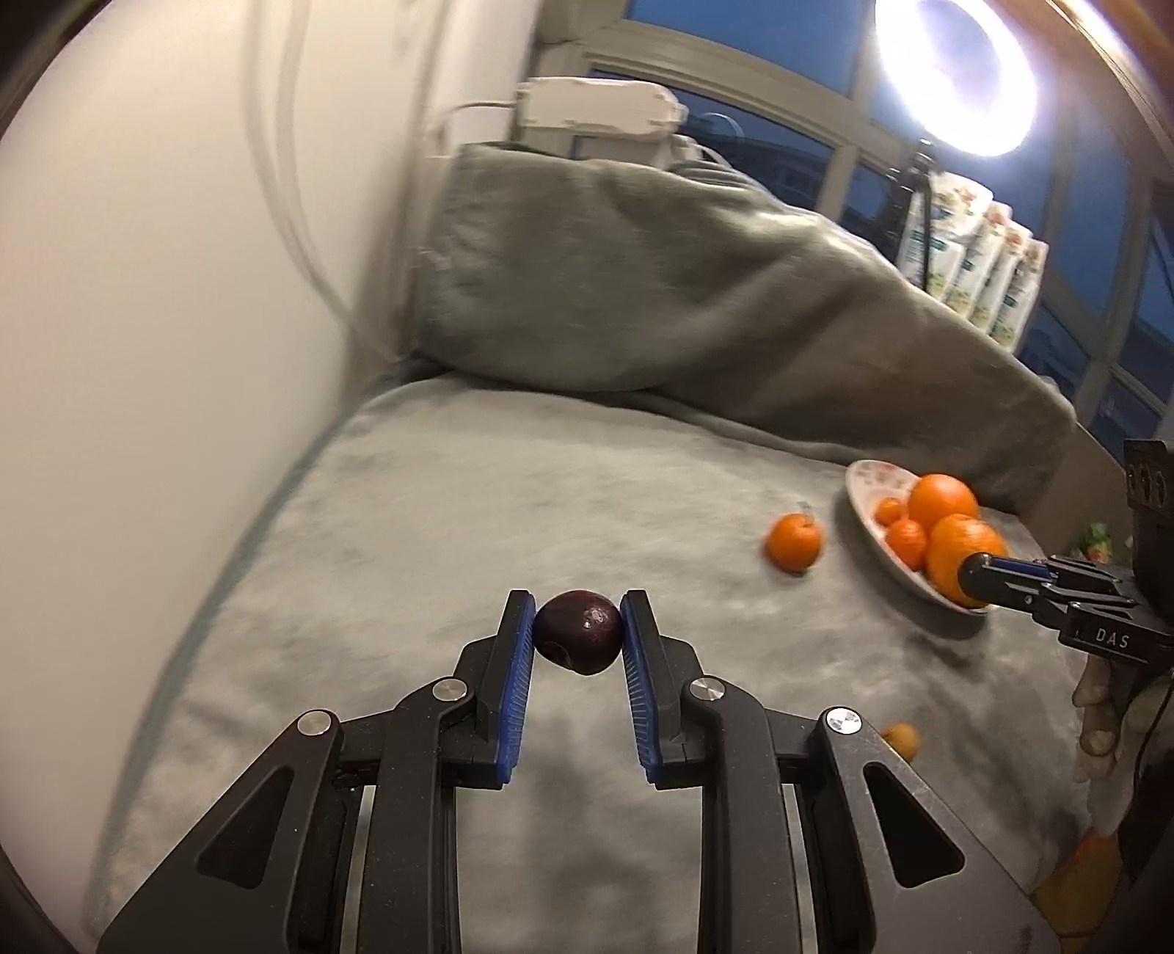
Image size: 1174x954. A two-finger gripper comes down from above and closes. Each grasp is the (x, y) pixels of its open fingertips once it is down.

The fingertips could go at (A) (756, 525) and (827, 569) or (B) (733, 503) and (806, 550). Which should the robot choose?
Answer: A

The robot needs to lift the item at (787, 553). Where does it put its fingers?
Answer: [[754, 525], [827, 576]]

